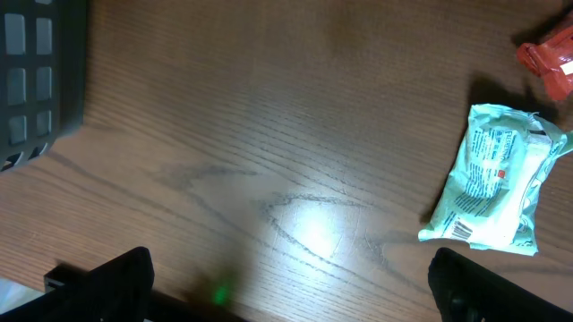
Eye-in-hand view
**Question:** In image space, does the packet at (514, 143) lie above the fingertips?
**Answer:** Yes.

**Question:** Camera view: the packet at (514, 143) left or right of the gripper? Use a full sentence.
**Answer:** The packet at (514, 143) is positioned to the gripper's right.

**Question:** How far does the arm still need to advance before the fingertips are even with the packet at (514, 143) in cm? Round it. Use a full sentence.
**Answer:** Only counting the approach direction, the packet at (514, 143) is forward of the fingertip plane by 11 centimeters.

